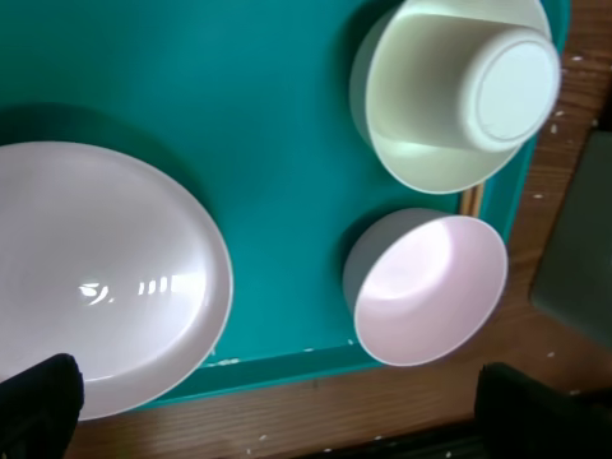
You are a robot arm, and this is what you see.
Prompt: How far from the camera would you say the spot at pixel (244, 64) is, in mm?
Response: 235 mm.

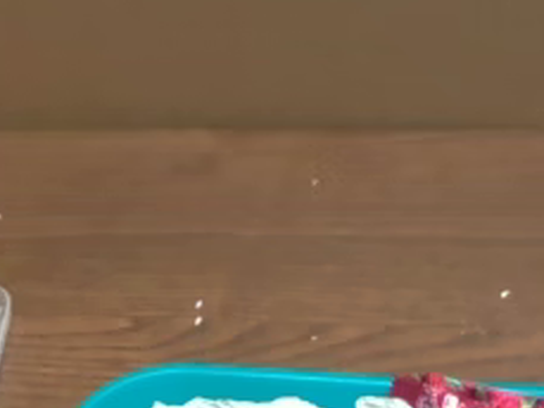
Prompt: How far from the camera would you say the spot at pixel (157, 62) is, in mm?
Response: 605 mm.

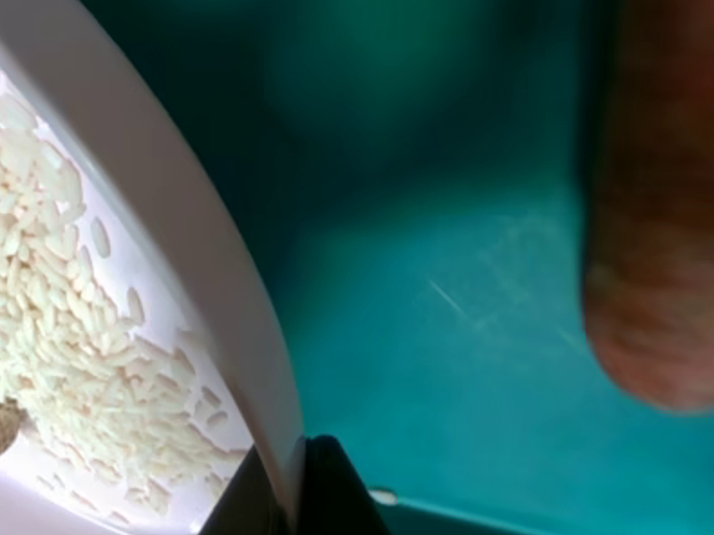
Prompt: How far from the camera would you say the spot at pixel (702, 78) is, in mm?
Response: 73 mm.

